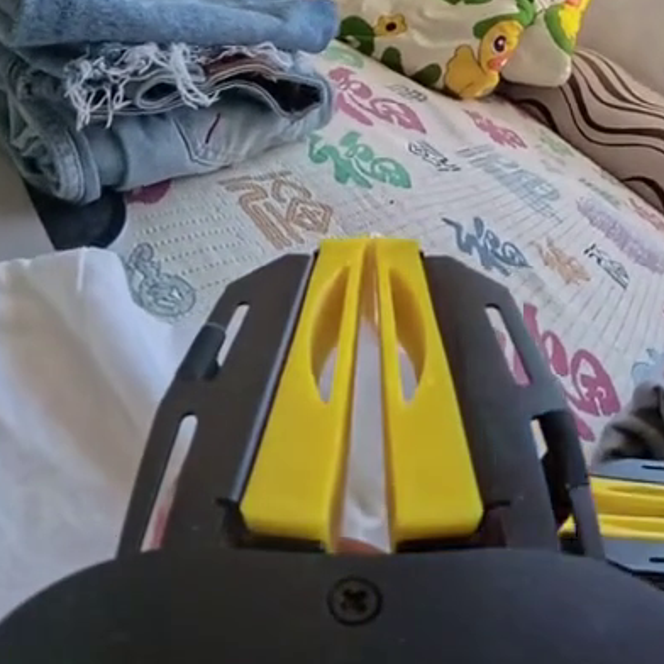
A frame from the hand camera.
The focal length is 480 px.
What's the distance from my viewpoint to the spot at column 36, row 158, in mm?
Roughly 312 millimetres.
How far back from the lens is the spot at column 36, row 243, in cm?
Roughly 29.0 centimetres.
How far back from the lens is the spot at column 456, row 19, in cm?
Roughly 90.7 centimetres.
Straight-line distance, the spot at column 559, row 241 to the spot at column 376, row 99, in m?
Roughly 0.409 metres.
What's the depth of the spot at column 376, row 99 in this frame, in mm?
Roughly 767 millimetres.
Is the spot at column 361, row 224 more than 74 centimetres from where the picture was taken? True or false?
False.
